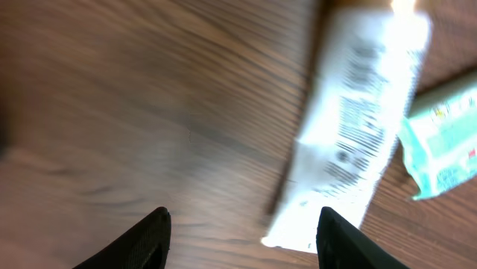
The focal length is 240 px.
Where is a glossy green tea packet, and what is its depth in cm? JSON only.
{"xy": [437, 134], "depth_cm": 15.7}
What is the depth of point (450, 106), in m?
0.15
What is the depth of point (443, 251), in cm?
22.9
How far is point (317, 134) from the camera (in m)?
0.16
